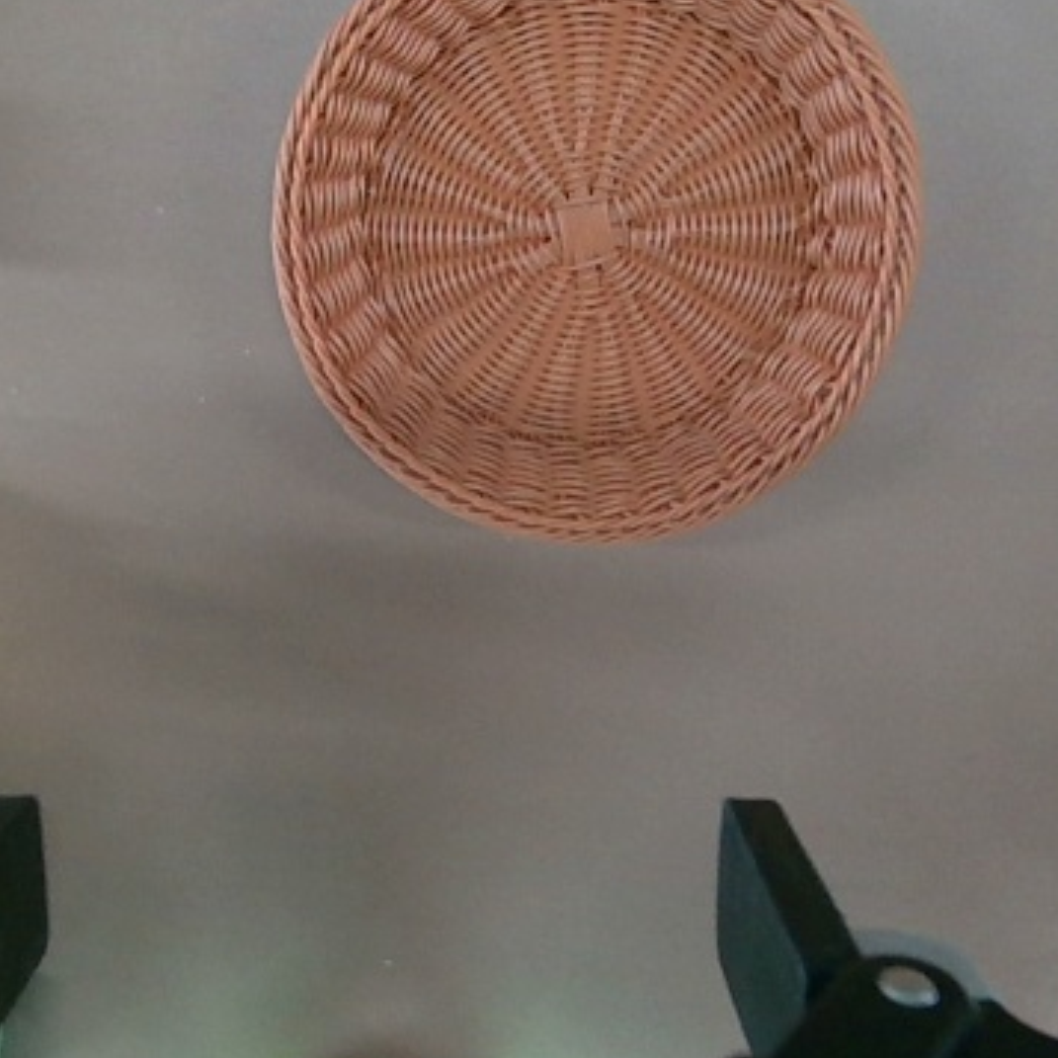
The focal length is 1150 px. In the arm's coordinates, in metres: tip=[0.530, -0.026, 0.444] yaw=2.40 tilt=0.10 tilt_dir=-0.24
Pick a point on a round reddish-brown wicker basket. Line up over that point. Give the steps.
Round reddish-brown wicker basket: pixel (603, 208)
Going straight down, the gripper lands at: (520, 371)
Offset right in the image: about 0.040 m
Offset up in the image: about 0.080 m
Image right, in the arm's axes = (cos(yaw), sin(yaw)) = (cos(2.40), sin(2.40)) = (-0.737, 0.675)
Image up, in the arm's axes = (-sin(yaw), cos(yaw)) = (-0.675, -0.737)
Move = offset right * image right + offset up * image up = 0.040 * (-0.737, 0.675) + 0.080 * (-0.675, -0.737) = (-0.083, -0.032) m
Goal = tip + move = (0.530, -0.026) + (-0.083, -0.032) = (0.447, -0.058) m
Distance to move = sqrt((-0.083)^2 + (-0.032)^2) = 0.089 m
Already lined up (within 0.02 m)? 0.089 >= 0.02, so no
